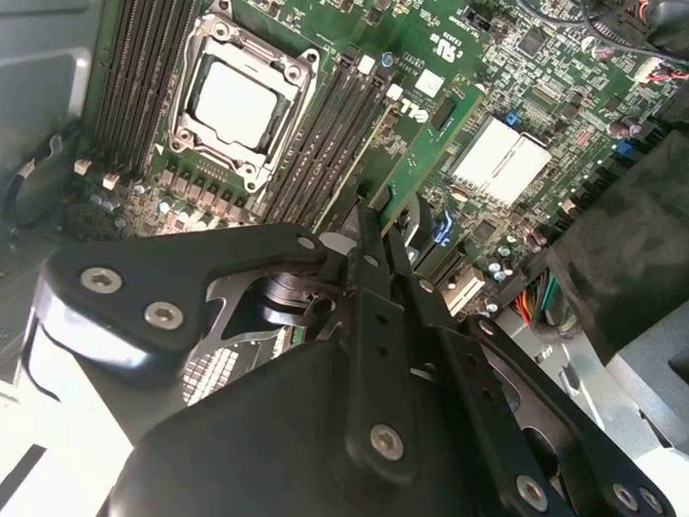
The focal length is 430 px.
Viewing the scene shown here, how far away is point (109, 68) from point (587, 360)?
1.083 feet

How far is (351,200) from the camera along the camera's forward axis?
29.1cm

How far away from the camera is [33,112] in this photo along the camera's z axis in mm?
243

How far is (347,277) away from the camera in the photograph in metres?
0.117

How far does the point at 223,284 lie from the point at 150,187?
0.245m

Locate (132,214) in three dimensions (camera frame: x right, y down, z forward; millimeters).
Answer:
(-158, -30, 319)

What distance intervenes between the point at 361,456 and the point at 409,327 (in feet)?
0.192

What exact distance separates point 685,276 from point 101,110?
33.3 cm

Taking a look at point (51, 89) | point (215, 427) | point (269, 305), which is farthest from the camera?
point (51, 89)

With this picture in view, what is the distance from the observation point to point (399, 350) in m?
0.088

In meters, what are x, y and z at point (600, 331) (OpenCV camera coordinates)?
(0.126, 0.037, 0.206)

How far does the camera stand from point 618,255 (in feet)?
0.705

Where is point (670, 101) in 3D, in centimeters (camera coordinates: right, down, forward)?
(18.4, -8.6, 23.7)

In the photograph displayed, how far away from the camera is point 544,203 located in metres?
0.279

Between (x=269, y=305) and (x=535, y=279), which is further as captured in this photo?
(x=535, y=279)

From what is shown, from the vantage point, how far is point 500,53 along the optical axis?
0.774 feet

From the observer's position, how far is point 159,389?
0.073 metres

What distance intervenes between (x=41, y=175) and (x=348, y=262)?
0.254m

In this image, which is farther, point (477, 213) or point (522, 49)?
point (477, 213)

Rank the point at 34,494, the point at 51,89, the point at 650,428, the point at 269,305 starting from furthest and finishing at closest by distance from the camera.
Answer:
the point at 34,494 > the point at 51,89 > the point at 650,428 > the point at 269,305

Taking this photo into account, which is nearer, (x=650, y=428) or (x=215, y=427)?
(x=215, y=427)

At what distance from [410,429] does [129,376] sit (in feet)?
0.156

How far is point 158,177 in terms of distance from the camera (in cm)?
30.0
